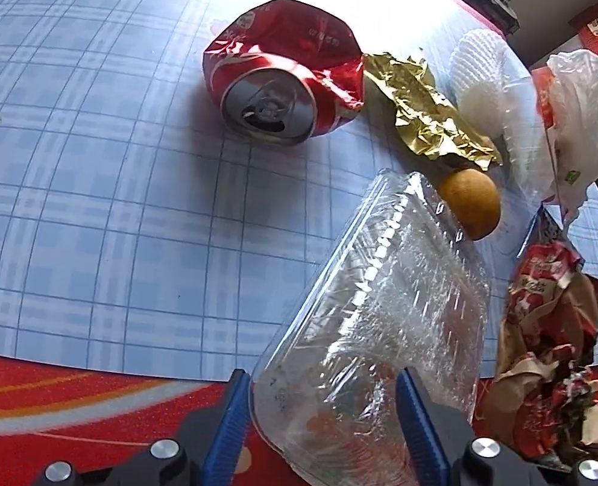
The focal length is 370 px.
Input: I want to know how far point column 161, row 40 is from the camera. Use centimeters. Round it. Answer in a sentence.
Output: Seen from the camera, point column 161, row 40 lies at a depth of 21 cm.
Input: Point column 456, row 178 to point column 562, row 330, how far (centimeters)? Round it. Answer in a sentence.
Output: A straight line from point column 456, row 178 to point column 562, row 330 would be 12 cm long.
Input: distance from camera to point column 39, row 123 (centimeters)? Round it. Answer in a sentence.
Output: In camera coordinates, point column 39, row 123 has a depth of 16 cm.
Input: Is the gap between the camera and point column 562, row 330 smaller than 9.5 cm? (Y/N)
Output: N
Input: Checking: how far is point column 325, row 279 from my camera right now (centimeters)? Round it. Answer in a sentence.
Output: In camera coordinates, point column 325, row 279 has a depth of 14 cm.
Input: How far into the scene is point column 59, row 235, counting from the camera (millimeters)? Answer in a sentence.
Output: Point column 59, row 235 lies at roughly 144 mm from the camera.
